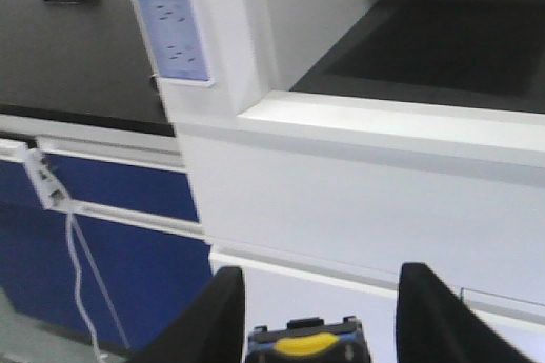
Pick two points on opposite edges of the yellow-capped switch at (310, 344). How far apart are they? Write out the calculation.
True size ≈ 1.4 cm
Edge pixels: (275, 349), (336, 341)
Apparent size = √((336 - 275)² + (349 - 341)²) = 62 px
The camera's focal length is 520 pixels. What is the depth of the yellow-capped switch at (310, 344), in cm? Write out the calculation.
Depth = focal length · true size / apparent size = 520 · 1.4 / 62 = 11.7 cm
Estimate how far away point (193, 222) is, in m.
0.97
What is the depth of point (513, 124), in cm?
51.7
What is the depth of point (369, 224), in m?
0.62
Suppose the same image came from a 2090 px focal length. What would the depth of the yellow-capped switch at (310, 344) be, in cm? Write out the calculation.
Depth = focal length · true size / apparent size = 2090 · 1.4 / 62 = 47.2 cm
